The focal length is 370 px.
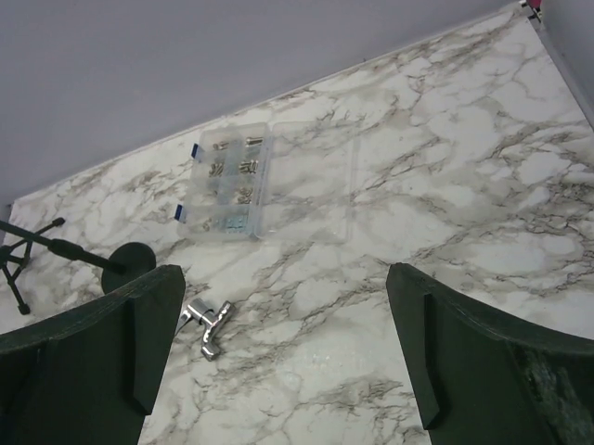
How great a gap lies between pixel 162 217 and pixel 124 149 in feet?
0.71

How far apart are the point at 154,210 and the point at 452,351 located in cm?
66.3

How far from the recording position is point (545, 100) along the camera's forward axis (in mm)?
482

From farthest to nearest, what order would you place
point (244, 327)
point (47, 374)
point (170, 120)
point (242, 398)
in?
1. point (170, 120)
2. point (244, 327)
3. point (242, 398)
4. point (47, 374)

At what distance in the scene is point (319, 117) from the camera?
24.12 inches

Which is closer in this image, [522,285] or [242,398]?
[522,285]

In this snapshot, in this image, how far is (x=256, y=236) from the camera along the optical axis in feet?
1.85

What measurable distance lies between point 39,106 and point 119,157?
6.61 inches

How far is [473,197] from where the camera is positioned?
46.9cm

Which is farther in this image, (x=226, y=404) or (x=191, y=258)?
(x=191, y=258)

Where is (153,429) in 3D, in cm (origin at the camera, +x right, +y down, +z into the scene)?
(-20.8, 29.2, 51.3)

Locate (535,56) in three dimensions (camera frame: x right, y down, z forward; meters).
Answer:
(0.335, -0.239, 0.510)

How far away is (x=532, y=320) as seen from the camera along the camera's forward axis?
0.40 metres

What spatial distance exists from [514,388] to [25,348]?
0.292 feet

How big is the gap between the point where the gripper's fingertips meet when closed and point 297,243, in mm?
389

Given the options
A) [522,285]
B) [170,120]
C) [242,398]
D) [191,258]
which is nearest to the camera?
[522,285]

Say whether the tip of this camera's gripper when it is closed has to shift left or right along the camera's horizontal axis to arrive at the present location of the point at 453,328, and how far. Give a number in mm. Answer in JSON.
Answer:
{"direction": "right", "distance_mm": 43}

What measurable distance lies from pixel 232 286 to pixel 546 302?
40.4cm

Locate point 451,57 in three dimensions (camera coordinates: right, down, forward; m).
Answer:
(0.237, -0.261, 0.562)

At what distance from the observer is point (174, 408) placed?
20.19 inches

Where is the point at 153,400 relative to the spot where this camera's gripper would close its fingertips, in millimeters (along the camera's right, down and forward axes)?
(-42, 38, -31)

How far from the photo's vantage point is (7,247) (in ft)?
2.30

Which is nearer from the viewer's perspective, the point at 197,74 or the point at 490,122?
the point at 490,122

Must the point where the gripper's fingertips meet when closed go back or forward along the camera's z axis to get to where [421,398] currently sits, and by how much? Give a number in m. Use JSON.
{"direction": "back", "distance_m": 0.038}

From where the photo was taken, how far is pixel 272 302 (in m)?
0.52

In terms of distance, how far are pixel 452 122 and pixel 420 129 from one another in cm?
4.4

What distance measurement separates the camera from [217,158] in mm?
637
